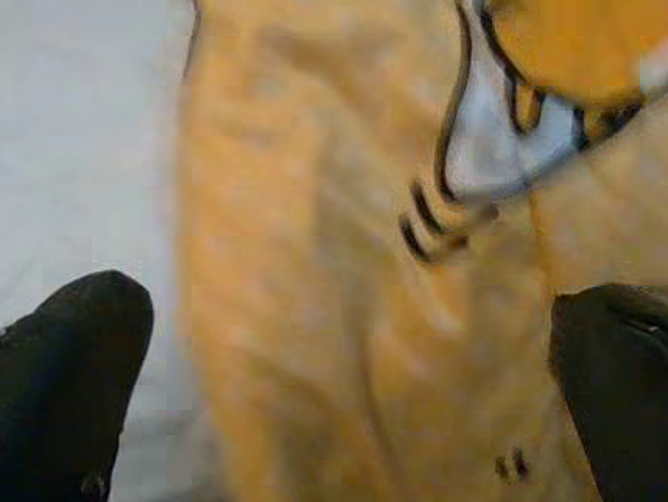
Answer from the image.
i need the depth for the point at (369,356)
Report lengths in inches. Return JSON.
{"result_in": 11.7}
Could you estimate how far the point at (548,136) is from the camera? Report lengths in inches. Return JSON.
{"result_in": 11.6}
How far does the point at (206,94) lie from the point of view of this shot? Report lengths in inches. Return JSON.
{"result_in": 12.1}
